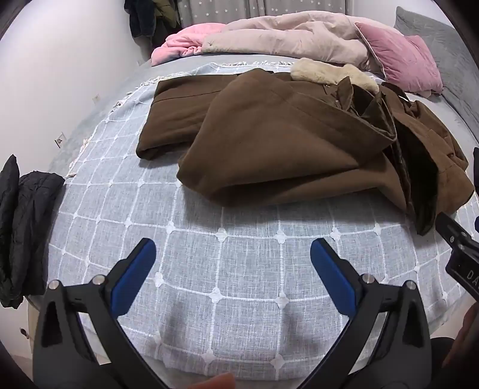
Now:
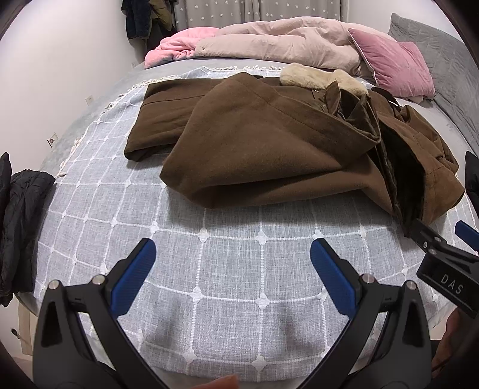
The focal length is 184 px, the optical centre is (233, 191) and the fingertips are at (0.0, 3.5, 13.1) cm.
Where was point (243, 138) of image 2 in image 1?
[261, 137]
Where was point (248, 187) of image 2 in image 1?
[266, 186]
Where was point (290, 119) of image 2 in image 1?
[307, 117]
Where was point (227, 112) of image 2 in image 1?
[243, 110]
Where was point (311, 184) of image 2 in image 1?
[327, 182]
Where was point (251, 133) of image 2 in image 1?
[268, 131]
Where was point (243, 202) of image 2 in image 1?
[261, 201]
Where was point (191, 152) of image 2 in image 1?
[209, 151]
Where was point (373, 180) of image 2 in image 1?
[388, 178]
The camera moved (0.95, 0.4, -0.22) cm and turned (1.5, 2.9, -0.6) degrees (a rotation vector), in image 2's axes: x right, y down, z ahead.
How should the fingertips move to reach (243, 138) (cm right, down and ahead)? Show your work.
In image 1: (261, 137)
Lens distortion: small
Corrected for the turn = (261, 137) rotated by (-1.5, -2.9, 0.6) degrees = (252, 143)
Disparity in x = 252 − 243 = 9 px, too small to triangulate
Depth ≈ 19.1 cm
Right of the camera = (x − centre x) × depth ÷ focal length = (243 − 233) × 19.1 ÷ 184 = 1.0 cm
Down from the camera = (y − centre y) × depth ÷ focal length = (138 − 191) × 19.1 ÷ 184 = -5.5 cm
Offset = (right, down, depth) − fingertips = (1.0, -5.5, 19.1) − (0.0, 3.5, 13.1) = (1.0, -9.0, 6.0) cm
Between the fingers? no
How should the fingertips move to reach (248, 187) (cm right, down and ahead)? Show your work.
In image 1: (266, 186)
Lens distortion: small
Corrected for the turn = (266, 186) rotated by (-1.5, -2.9, 0.6) degrees = (256, 191)
Disparity in x = 256 − 248 = 8 px, too small to triangulate
Depth ≈ 19.7 cm
Right of the camera = (x − centre x) × depth ÷ focal length = (248 − 233) × 19.7 ÷ 184 = 1.6 cm
Down from the camera = (y − centre y) × depth ÷ focal length = (187 − 191) × 19.7 ÷ 184 = -0.4 cm
Offset = (right, down, depth) − fingertips = (1.6, -0.4, 19.7) − (0.0, 3.5, 13.1) = (1.6, -3.9, 6.6) cm
Between the fingers? no
